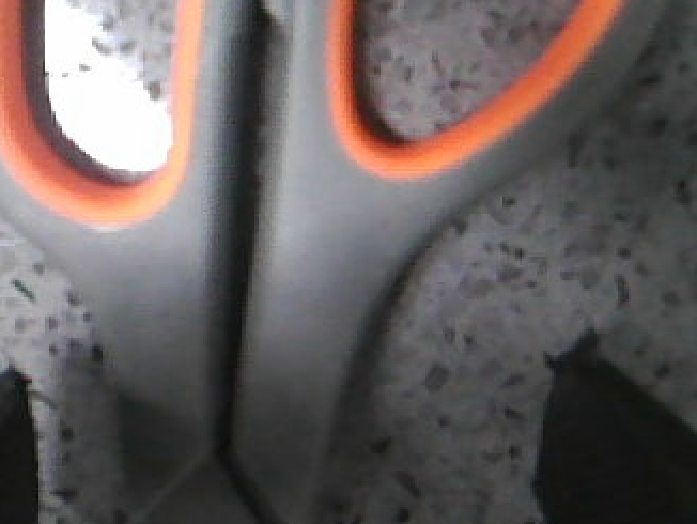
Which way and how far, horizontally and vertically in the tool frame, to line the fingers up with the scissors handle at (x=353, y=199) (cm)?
To center the scissors handle at (x=353, y=199) on the tool axis, the gripper moves 0.6 cm to the right and 2.5 cm up.
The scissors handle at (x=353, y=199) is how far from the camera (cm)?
That's 11.7 cm.
